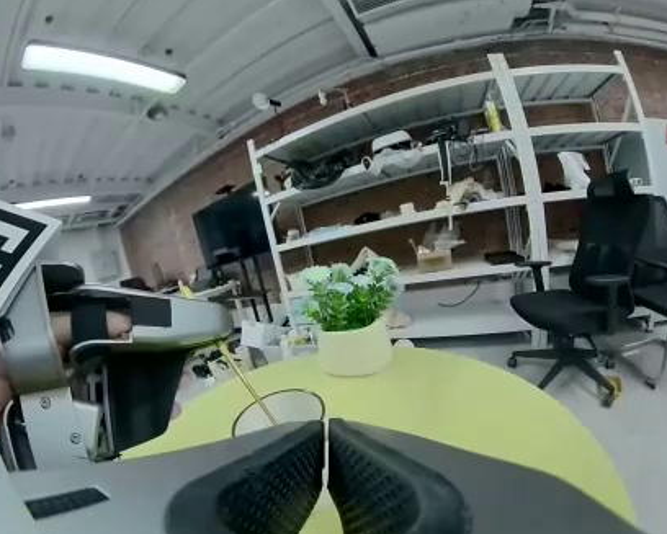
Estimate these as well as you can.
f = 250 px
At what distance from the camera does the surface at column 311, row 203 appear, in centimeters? 279.4 cm
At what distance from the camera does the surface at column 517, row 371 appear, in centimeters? 135.7 cm
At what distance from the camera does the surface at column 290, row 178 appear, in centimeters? 214.0 cm
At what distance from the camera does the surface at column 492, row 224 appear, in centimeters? 207.3 cm
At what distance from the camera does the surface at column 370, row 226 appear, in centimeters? 191.9 cm
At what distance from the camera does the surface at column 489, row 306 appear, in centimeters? 202.6 cm
